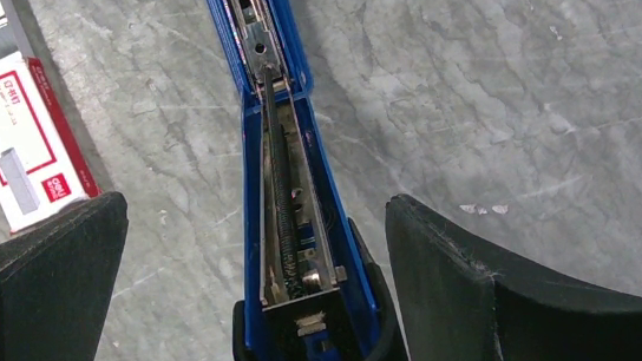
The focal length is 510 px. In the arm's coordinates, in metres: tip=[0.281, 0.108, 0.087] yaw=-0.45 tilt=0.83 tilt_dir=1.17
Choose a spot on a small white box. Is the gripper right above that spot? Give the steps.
Small white box: pixel (31, 156)
Spot straight below the gripper: (255, 206)
Error right in the image: about -0.100 m
Error up in the image: about 0.010 m
Image right, in the arm's axes = (cos(yaw), sin(yaw)) = (cos(-0.45), sin(-0.45)) = (0.900, -0.435)
Image up, in the arm's axes = (-sin(yaw), cos(yaw)) = (0.435, 0.900)
Move = error right * image right + error up * image up = -0.100 * (0.900, -0.435) + 0.010 * (0.435, 0.900) = (-0.086, 0.053) m
Goal = tip + move = (0.281, 0.108) + (-0.086, 0.053) = (0.195, 0.161) m
Length of the move = sqrt((-0.086)^2 + 0.053^2) = 0.101 m
Lined up (within 0.02 m)? 0.101 >= 0.02, so no
